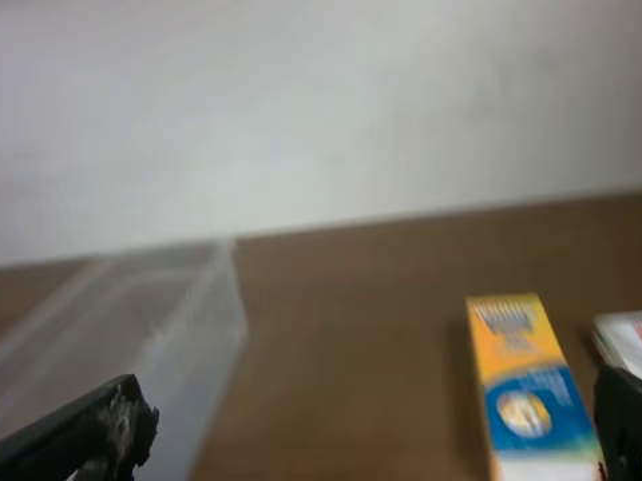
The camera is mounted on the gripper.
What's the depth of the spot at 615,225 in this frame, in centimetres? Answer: approx. 48.6 centimetres
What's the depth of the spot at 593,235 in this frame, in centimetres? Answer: approx. 47.5 centimetres
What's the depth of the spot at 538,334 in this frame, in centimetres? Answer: approx. 29.6 centimetres
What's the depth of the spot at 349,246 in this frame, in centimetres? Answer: approx. 57.4 centimetres
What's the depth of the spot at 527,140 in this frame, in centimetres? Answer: approx. 55.7 centimetres
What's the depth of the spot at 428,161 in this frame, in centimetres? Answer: approx. 59.4 centimetres
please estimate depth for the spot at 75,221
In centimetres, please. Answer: approx. 70.9 centimetres
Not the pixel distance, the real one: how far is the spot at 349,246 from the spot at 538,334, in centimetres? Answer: approx. 30.7 centimetres
